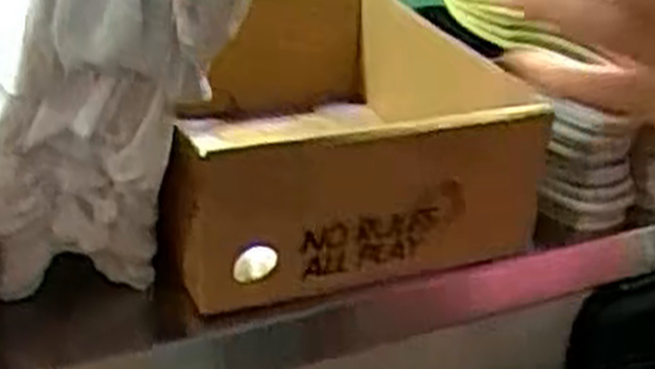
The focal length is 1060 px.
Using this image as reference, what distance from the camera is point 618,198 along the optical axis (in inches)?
26.52

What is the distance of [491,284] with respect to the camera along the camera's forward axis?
2.141ft

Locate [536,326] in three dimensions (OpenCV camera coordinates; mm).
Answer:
(163, 111, 830)

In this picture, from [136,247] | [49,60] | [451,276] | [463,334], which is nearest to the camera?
[49,60]

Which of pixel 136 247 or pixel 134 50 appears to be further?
pixel 136 247

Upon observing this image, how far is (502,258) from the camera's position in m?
0.652

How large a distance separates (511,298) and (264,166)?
0.654 feet

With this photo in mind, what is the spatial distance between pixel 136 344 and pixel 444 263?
0.195 m

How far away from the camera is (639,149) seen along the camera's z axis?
0.639 m

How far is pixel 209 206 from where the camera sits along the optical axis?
0.576m

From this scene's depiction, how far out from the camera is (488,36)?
737 millimetres

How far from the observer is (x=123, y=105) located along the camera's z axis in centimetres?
44.3

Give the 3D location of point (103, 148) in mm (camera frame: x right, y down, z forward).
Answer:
(-99, -16, 471)

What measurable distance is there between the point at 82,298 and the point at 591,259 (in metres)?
0.310

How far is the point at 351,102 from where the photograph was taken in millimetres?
814

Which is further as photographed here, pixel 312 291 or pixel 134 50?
pixel 312 291

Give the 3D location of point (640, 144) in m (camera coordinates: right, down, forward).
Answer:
(0.185, -0.024, 0.632)

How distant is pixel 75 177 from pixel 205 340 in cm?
12.5

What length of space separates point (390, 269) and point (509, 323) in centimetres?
23.2

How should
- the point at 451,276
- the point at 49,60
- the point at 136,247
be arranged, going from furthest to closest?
1. the point at 451,276
2. the point at 136,247
3. the point at 49,60

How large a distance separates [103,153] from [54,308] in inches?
5.47

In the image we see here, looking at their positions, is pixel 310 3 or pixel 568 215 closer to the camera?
pixel 568 215

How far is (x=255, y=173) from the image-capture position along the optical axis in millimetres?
557
